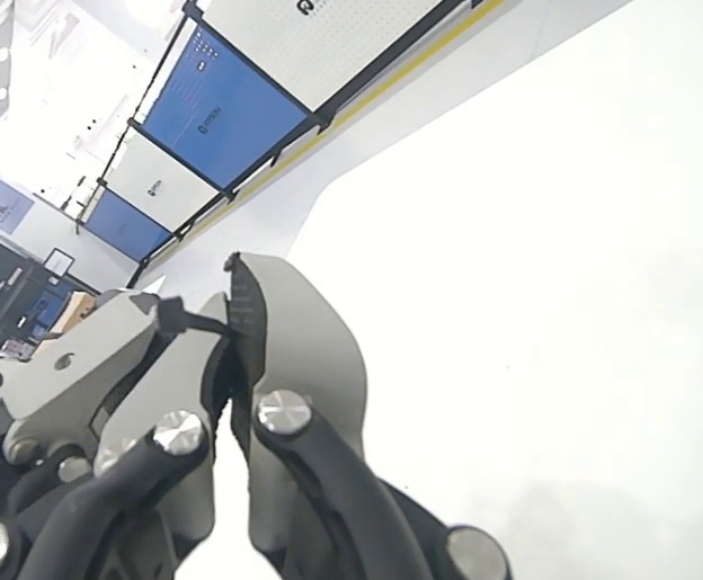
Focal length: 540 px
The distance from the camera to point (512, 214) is 389 mm.
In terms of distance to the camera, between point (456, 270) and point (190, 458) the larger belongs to point (456, 270).
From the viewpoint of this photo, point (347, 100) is 2970 mm away.
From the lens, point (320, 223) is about 652 mm away.
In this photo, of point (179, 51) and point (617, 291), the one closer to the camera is point (617, 291).
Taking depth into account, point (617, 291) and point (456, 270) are 119 mm apart.
